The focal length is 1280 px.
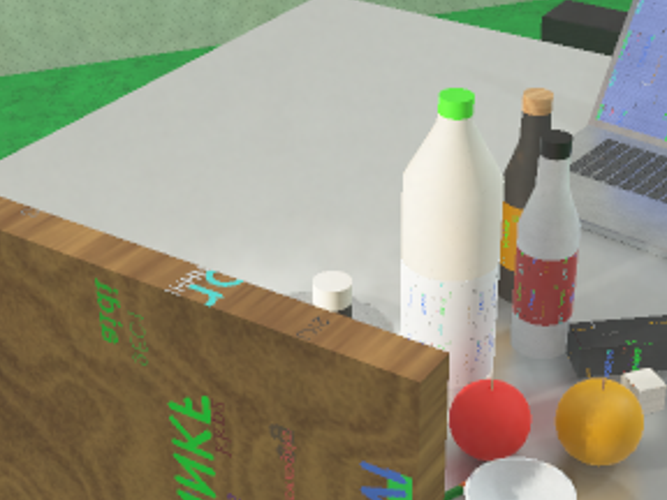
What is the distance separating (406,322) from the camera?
45.57 inches

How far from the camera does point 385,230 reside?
1492mm

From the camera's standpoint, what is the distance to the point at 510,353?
1.28m

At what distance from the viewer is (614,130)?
5.518ft

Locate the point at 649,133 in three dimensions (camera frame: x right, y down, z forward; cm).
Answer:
(41.3, -15.3, 165.5)

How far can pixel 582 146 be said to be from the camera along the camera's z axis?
5.401 feet

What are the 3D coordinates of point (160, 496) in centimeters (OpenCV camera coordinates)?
(-7.0, 10.1, 53.3)

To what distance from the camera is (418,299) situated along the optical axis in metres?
1.13

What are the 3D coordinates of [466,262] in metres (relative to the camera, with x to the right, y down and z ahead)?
(0.114, 0.011, 1.097)

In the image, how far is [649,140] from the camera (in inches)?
65.11

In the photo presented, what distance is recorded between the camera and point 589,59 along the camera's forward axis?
1.93m

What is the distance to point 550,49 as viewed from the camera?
6.439 ft
